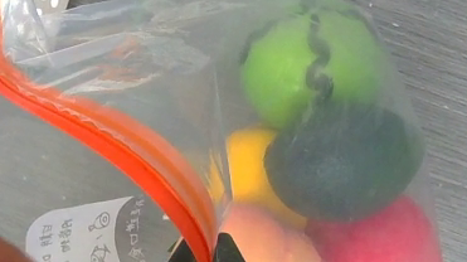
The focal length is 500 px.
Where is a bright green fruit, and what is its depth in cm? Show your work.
Location: (320, 53)
Edge pixels: (241, 84), (379, 44)
Apparent size = sqrt((379 - 241)^2 + (84 - 44)^2) = 144 px
Actual size: about 9.7 cm
Distance = focal length * actual size / apparent size = 500 * 9.7 / 144 = 33.7 cm
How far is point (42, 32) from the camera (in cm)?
34.4
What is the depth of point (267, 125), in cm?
34.0
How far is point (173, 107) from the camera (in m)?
0.343
